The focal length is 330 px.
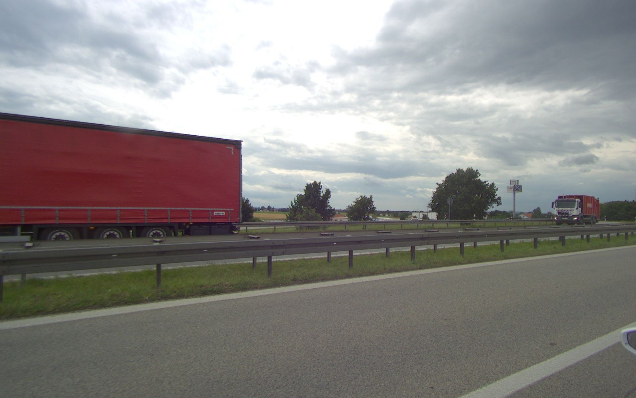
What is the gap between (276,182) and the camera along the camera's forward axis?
13436 millimetres

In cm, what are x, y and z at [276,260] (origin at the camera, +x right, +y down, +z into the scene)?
(-106, 137, 785)

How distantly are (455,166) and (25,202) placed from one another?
60289 mm

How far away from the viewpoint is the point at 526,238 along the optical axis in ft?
43.7

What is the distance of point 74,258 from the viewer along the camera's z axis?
4.69 m

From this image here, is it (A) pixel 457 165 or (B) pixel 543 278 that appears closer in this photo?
(B) pixel 543 278

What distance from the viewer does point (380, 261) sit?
24.3 ft

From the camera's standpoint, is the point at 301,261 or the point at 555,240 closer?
the point at 301,261

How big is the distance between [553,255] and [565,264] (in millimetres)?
1591

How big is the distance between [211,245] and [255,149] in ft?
25.9

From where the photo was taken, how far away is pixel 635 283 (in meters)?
6.08

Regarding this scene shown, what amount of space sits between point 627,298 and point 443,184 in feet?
191

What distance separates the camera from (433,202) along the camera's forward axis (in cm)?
5945

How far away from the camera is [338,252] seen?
9104mm

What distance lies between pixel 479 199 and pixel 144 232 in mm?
56820

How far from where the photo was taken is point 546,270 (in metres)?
7.18

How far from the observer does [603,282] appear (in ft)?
20.1

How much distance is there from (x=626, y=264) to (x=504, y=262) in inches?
119

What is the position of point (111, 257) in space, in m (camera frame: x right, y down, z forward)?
(-3.11, 0.81, 4.85)

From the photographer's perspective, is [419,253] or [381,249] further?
[381,249]

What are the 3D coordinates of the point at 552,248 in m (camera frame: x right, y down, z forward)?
(7.55, 1.47, 10.63)

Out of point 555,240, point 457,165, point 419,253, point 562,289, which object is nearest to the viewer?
point 562,289

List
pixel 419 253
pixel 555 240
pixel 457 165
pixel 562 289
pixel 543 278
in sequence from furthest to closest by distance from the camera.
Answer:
pixel 457 165 > pixel 555 240 > pixel 419 253 > pixel 543 278 > pixel 562 289
